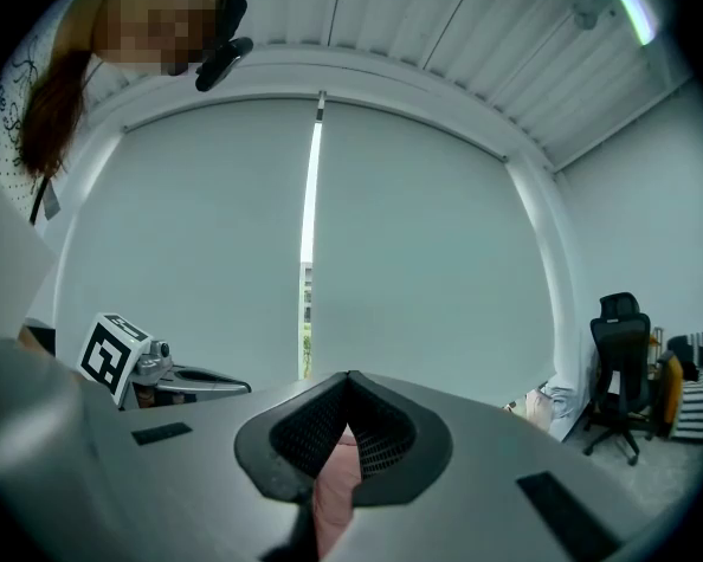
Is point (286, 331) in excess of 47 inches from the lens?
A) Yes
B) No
B)
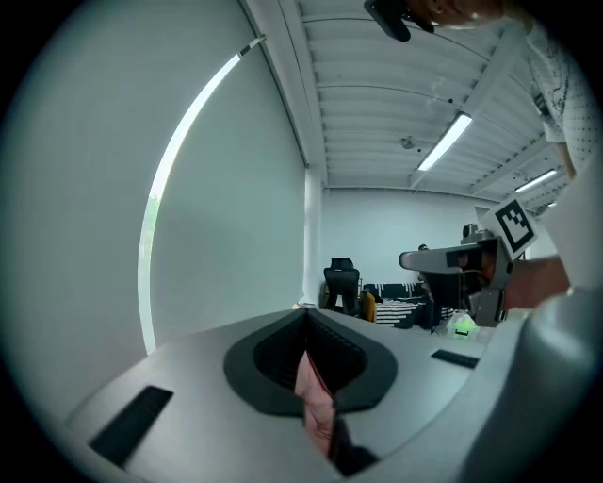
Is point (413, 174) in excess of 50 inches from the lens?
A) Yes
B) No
A)
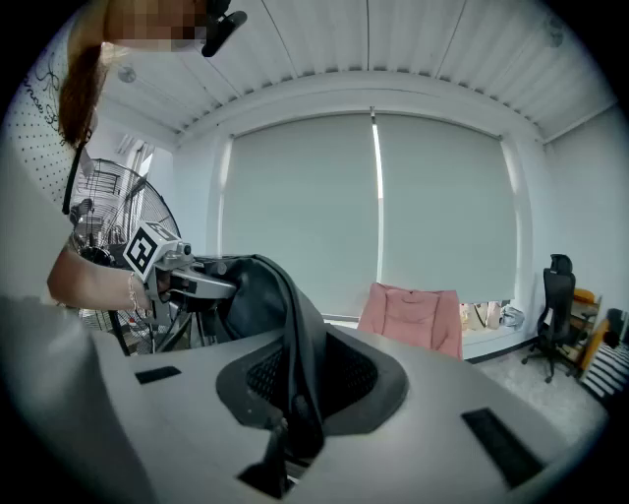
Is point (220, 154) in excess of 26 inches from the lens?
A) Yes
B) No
A)
